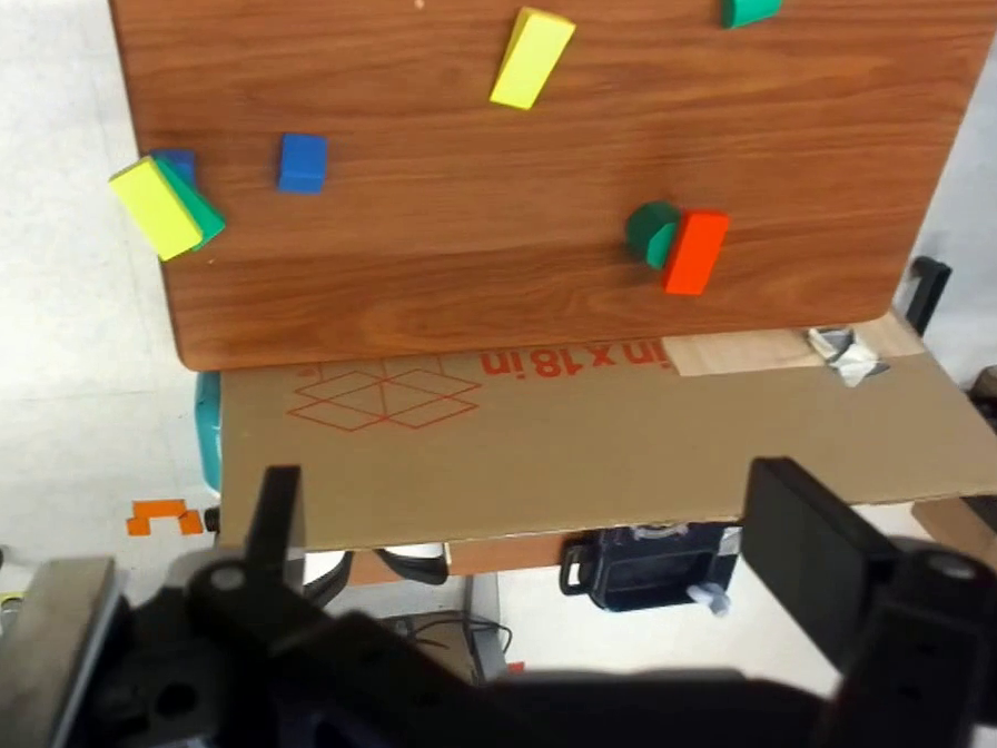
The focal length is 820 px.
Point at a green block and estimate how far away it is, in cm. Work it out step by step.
Position in the image: (653, 220)
Edge pixels: (640, 258), (661, 201)
Size in the image = √((661 − 640)² + (258 − 201)²) = 61 px
Physical size ≈ 4.4 cm
Distance = focal length × physical size / size in the image = 820 × 4.4 / 61 = 59.1 cm
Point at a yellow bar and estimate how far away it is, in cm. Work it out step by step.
Position in the image: (159, 213)
Edge pixels: (129, 168), (184, 250)
Size in the image = √((184 − 129)² + (250 − 168)²) = 99 px
Physical size ≈ 5.8 cm
Distance = focal length × physical size / size in the image = 820 × 5.8 / 99 = 48.0 cm
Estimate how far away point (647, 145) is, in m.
0.57
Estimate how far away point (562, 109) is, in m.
0.55
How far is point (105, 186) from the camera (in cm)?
129.2
